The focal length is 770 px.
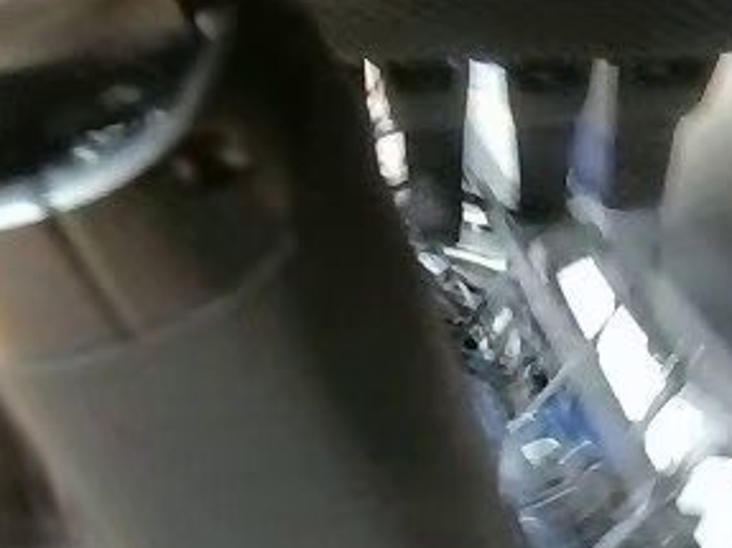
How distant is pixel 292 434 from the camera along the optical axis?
0.067 m

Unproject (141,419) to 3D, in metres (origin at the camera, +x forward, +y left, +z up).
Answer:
(0.064, 0.018, -0.012)

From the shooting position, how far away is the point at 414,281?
0.072 meters

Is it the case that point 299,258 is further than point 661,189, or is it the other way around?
point 661,189

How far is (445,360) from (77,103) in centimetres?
4.0

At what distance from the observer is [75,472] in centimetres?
7.1

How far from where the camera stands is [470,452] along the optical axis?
3.22 inches

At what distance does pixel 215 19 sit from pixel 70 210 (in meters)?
0.019

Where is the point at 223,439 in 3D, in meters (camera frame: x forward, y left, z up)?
(0.066, 0.012, -0.014)

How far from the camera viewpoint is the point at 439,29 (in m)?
0.083

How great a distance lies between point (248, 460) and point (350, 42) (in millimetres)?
47

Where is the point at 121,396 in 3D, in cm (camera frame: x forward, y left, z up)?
(6.3, 1.9, -1.0)

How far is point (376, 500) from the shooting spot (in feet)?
0.237

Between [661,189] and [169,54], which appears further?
[661,189]

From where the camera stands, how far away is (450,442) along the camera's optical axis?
0.080m

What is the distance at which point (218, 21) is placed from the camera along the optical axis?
6.4 cm

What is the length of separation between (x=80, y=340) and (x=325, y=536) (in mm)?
29

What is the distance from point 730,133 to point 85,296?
220 millimetres

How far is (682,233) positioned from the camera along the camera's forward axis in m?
0.240
